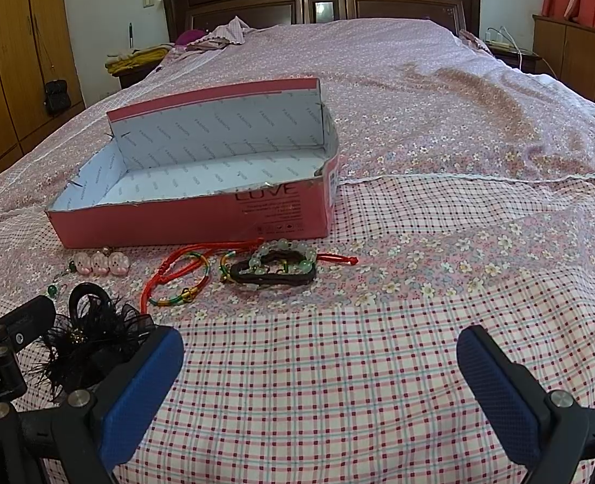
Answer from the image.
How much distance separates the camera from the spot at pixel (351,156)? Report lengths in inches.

13.7 in

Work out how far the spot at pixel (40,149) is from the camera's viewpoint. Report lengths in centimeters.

62.6 cm

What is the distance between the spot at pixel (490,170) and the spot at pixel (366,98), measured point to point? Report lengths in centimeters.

30.8 cm

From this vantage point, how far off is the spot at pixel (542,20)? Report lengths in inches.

55.6 in

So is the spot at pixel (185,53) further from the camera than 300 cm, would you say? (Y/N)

N

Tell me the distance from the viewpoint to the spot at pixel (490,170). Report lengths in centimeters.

30.1 cm

